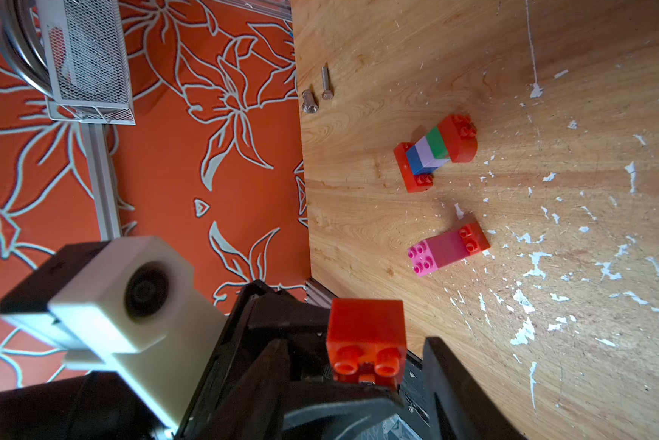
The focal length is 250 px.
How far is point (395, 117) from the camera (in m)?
0.398
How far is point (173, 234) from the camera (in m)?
0.611
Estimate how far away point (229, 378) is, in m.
0.135
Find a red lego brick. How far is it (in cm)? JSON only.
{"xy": [457, 130], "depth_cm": 28.2}
